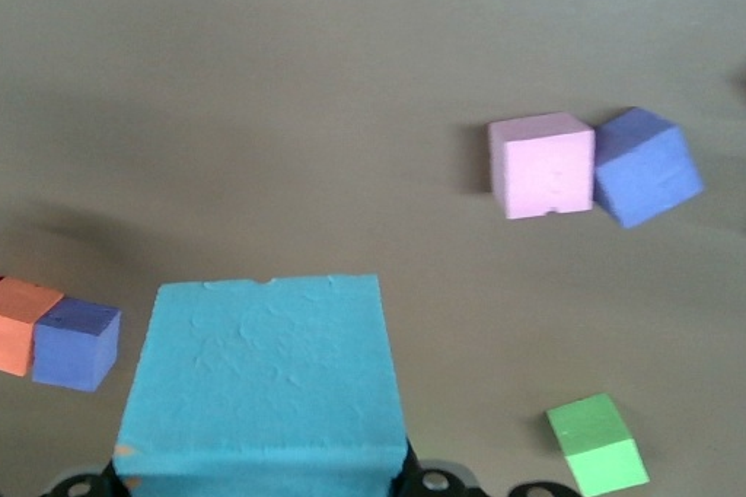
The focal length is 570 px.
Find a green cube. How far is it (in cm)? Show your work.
Position in the image: (599, 446)
Opposite edges: (566, 460), (629, 432)
Apparent size = √((629 − 566)² + (460 − 432)²) = 69 px
Physical size ≈ 6.2 cm
Distance = focal length × physical size ÷ apparent size = 570 × 6.2 ÷ 69 = 51.2 cm
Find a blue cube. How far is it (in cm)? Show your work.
Position in the image: (647, 174)
Opposite edges: (615, 119), (661, 211)
Apparent size = √((661 − 615)² + (211 − 119)²) = 103 px
Physical size ≈ 7.9 cm
Distance = focal length × physical size ÷ apparent size = 570 × 7.9 ÷ 103 = 43.7 cm
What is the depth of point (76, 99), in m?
0.477
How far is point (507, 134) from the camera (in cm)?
42.1
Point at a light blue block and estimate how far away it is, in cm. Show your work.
Position in the image: (262, 439)
Opposite edges: (123, 421), (402, 421)
Apparent size = 402 − 123 = 279 px
Physical size ≈ 6.0 cm
Distance = focal length × physical size ÷ apparent size = 570 × 6.0 ÷ 279 = 12.3 cm
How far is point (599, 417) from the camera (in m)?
0.538
